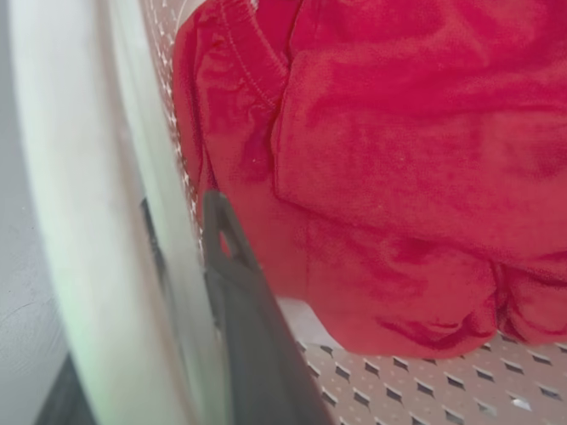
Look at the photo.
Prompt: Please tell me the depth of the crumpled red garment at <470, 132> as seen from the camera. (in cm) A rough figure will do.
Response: 20 cm

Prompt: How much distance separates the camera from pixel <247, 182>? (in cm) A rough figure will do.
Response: 23 cm

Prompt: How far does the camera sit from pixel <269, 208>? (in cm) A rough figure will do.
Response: 23 cm

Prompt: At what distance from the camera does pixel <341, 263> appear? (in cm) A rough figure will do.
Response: 23 cm

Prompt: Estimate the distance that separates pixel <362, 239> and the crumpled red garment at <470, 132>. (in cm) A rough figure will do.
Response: 7 cm

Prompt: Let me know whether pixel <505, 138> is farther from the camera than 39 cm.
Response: no

